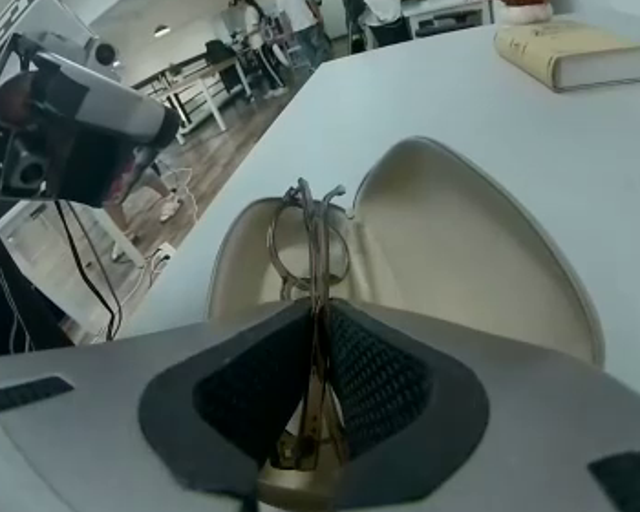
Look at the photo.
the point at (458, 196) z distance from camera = 122 mm
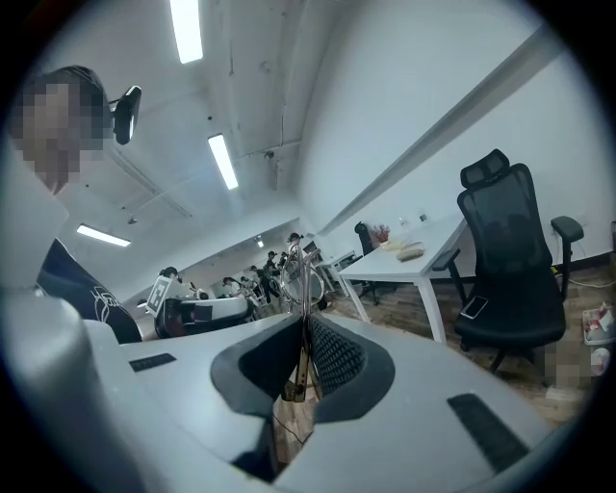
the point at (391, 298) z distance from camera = 1729 mm
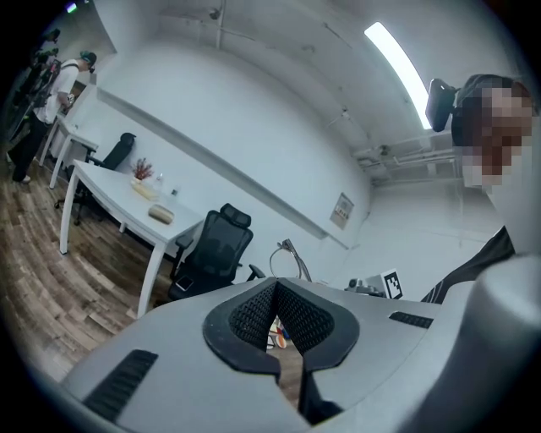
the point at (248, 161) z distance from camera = 1460 mm
